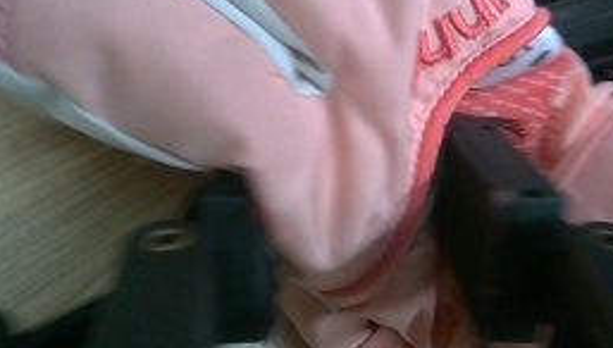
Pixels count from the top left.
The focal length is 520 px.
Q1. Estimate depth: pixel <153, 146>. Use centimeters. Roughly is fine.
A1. ~8 cm

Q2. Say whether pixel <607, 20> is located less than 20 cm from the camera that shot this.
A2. yes

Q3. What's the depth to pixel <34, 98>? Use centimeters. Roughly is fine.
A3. ~8 cm

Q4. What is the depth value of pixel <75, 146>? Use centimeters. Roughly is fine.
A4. ~11 cm

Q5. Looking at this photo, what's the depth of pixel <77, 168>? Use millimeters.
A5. ~110 mm

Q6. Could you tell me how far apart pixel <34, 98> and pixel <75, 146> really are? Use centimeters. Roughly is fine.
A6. ~3 cm

